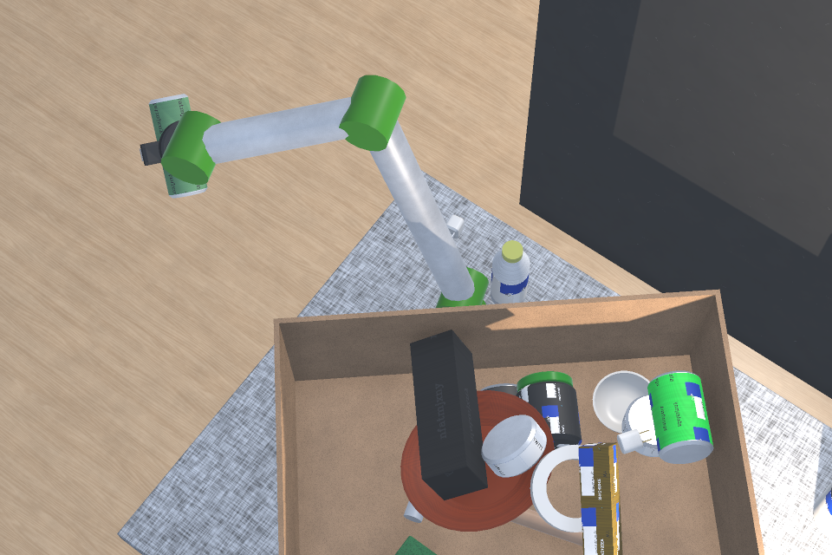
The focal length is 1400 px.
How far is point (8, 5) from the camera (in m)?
3.179
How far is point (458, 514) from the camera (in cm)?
185.1
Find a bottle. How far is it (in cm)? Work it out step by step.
Pixel: (510, 274)
Edge pixels: (491, 271), (528, 273)
Size in the image = √((528 − 491)² + (273 − 271)²) = 37 px
Actual size ≈ 5.4 cm
Distance = focal length × actual size ÷ size in the image = 1400 × 5.4 ÷ 37 = 204.3 cm
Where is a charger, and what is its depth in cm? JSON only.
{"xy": [455, 225], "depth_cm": 213.6}
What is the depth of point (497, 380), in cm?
205.9
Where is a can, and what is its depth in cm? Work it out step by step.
Pixel: (514, 446)
Edge pixels: (489, 465), (538, 427)
Size in the image = √((538 − 489)² + (465 − 427)²) = 62 px
Actual size ≈ 8.1 cm
Distance = focal length × actual size ÷ size in the image = 1400 × 8.1 ÷ 62 = 182.9 cm
